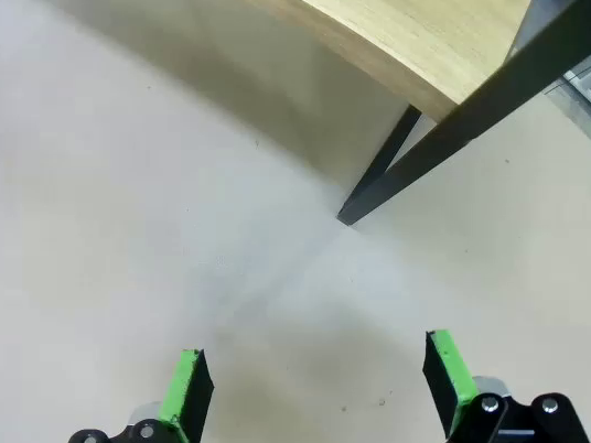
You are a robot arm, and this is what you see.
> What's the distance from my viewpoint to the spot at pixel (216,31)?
279mm or so.
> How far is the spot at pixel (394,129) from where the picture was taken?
263mm or so.
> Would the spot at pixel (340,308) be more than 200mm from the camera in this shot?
yes
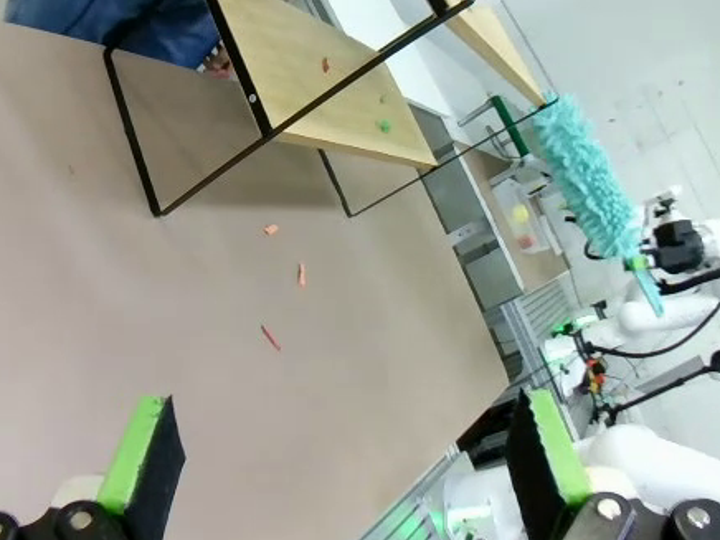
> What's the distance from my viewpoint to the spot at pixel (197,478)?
480mm or so.
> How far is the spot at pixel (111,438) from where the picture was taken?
427mm or so.
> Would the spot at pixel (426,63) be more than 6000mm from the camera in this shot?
no
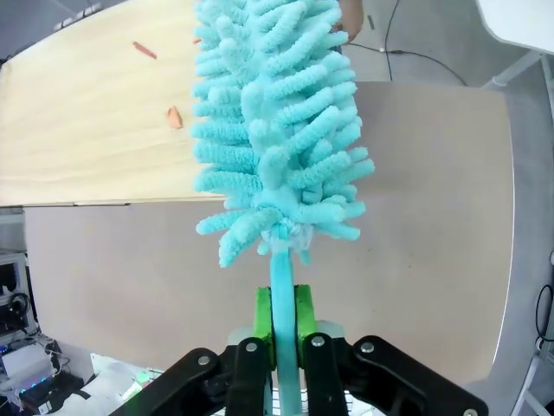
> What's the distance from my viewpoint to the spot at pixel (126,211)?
605mm or so.
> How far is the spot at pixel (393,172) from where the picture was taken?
504mm or so.
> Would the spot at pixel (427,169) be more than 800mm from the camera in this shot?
no
